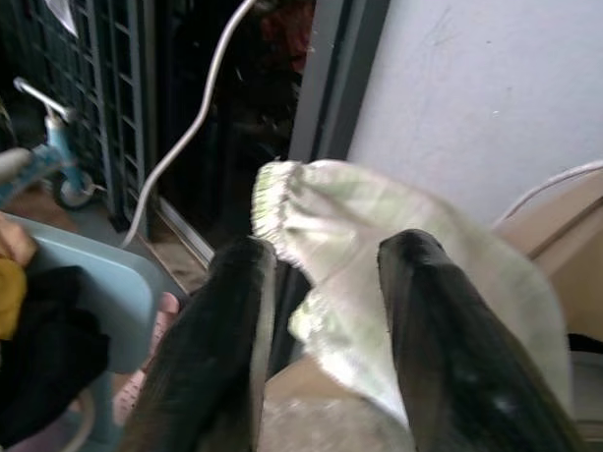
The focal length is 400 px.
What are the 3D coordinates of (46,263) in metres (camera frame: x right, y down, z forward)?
(-0.286, 0.042, 0.443)

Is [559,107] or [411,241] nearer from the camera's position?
[411,241]

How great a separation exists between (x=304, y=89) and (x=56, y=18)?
4.018 feet

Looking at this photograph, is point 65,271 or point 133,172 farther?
point 133,172

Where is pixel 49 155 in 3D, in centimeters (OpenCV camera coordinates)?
(-83.7, -23.4, 130.9)

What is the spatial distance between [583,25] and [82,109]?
59.50 inches

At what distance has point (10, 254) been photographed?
16.84 inches

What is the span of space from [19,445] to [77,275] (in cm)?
16.6

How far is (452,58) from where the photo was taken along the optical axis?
498mm

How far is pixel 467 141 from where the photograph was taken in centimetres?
51.4

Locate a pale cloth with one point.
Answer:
(371, 258)

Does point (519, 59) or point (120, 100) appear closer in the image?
point (519, 59)

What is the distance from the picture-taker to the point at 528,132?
1.509 ft

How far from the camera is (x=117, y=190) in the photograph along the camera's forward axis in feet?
4.603

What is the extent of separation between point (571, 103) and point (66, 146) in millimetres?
1427

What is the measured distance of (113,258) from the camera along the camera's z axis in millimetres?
437

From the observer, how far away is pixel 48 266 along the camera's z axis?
17.46 inches

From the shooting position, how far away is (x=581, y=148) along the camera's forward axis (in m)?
0.426
